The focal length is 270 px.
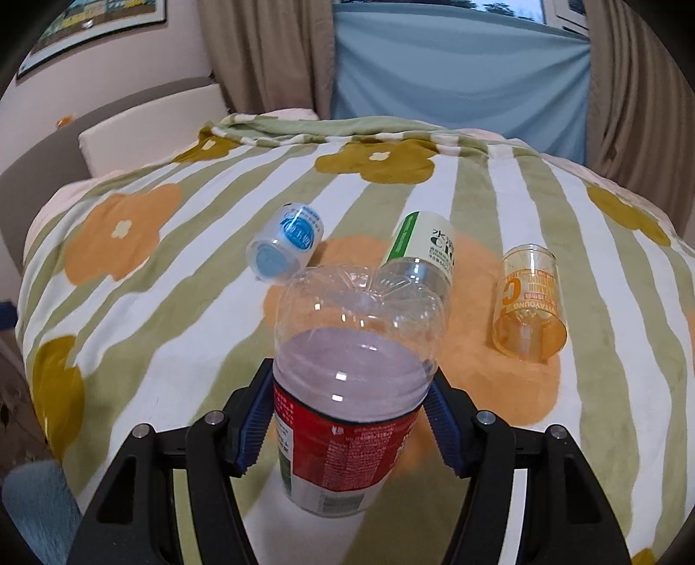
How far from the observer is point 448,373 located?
0.574ft

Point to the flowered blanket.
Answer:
[174, 304]

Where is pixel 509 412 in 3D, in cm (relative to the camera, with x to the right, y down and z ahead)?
(10.9, 7.8, 14.4)

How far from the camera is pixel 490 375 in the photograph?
0.547 feet

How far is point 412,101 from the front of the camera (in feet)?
2.710

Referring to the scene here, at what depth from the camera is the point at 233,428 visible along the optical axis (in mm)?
72

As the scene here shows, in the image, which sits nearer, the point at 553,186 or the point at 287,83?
the point at 553,186

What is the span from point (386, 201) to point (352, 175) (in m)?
0.115

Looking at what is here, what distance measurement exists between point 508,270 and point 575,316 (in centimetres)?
10.4

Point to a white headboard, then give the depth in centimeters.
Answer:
(152,126), 60.7 centimeters

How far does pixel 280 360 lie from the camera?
0.291ft

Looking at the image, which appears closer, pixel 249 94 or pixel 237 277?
pixel 237 277

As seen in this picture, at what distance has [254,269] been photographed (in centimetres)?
26.9

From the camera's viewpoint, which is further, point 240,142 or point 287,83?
point 287,83

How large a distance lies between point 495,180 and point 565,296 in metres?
0.283

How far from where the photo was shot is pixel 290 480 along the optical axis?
0.103 metres

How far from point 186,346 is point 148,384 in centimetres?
5.3

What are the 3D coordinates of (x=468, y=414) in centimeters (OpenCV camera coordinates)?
(4.0, 3.9, 7.7)

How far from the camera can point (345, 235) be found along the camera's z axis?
318 mm
